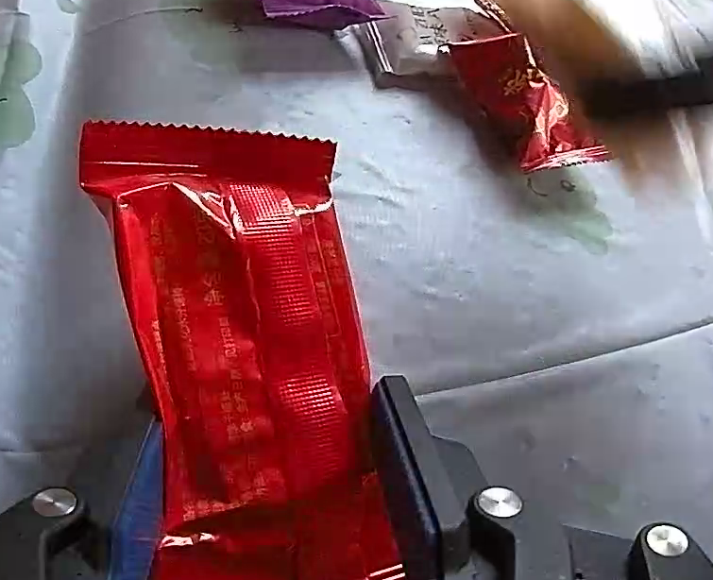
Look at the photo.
Prompt: What's the range from the camera to the surface at x=3, y=122 in m? Leave out the unit.
Response: 0.156

Prompt: The surface at x=681, y=80 is less than 0.2 metres from camera, true? Reply YES or NO.
Response: YES

Prompt: Verify: the surface at x=468, y=91 has smaller depth from the camera than the surface at x=264, y=386. Reply YES or NO.
Response: NO

Prompt: From where this photo was taken, how far away is the surface at x=653, y=177 in m? Leave out the unit.
Response: 0.241

Prompt: is the camera less than 0.4 metres away from the surface at x=454, y=34
Reply YES or NO.
Response: YES

Prompt: Estimate how far the surface at x=432, y=427 lies from the surface at x=468, y=91 in the physical scene. Measure in m. Leave out the unit.
Response: 0.138

Prompt: distance camera the surface at x=432, y=427
Measure in m. Leave out the unit.
Response: 0.141

